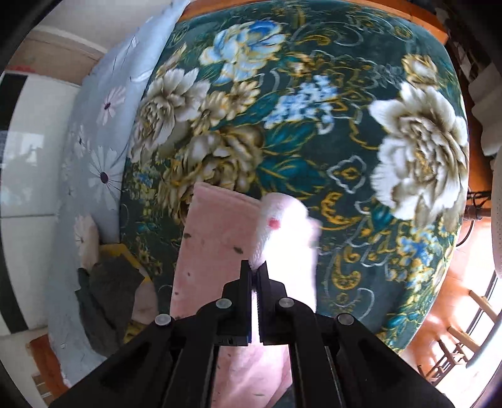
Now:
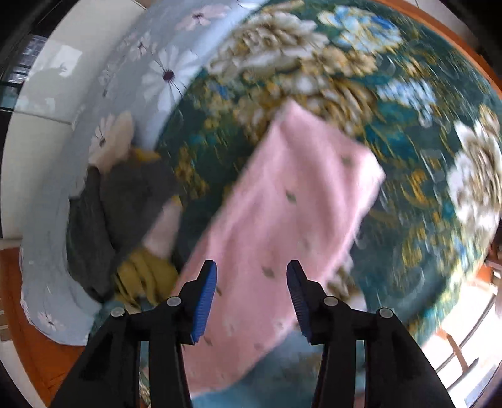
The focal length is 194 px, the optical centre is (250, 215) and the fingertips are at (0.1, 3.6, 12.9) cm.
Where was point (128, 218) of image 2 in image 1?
[114, 307]
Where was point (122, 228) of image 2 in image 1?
[113, 315]
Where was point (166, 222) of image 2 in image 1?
[144, 298]
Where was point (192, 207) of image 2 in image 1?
[159, 282]
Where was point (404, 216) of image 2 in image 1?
[324, 249]
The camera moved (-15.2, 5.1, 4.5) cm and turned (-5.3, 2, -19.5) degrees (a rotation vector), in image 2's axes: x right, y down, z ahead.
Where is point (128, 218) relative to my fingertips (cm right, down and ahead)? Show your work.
Match in image 1: (114, 307)
Lens distortion: too large to triangulate
Estimated depth ≈ 24.9 cm
Right of the camera ≈ -18.2 cm
Down from the camera ≈ 0.4 cm
From the fingertips = (right, down, depth) - fingertips = (-18.2, 0.4, 24.9) - (0.1, 3.6, 12.9) = (-18.3, -3.2, 12.0) cm
Between the fingers? no
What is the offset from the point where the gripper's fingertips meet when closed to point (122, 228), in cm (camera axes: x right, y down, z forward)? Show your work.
Match in image 1: (113, 315)
Lens distortion: too large to triangulate
Estimated depth ≈ 24.8 cm
Right of the camera ≈ -19.5 cm
Down from the camera ≈ 1.9 cm
From the fingertips = (right, down, depth) - fingertips = (-19.5, 1.9, 24.8) - (0.1, 3.6, 12.9) = (-19.6, -1.7, 11.9) cm
Between the fingers? no
